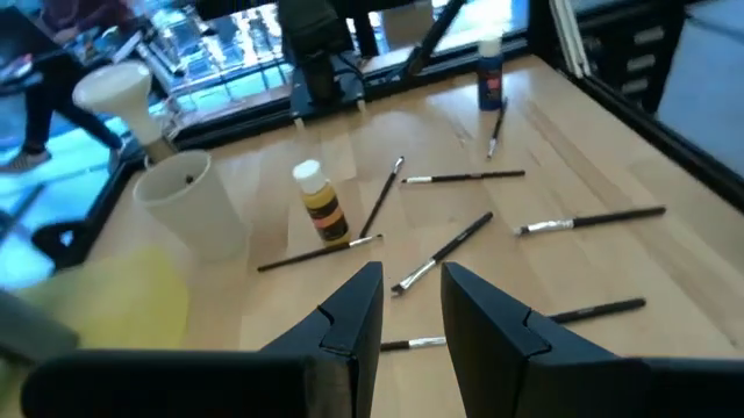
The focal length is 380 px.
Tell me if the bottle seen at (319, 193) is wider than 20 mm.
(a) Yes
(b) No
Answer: (a)
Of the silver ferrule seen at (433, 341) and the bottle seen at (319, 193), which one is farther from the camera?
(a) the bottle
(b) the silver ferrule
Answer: (a)
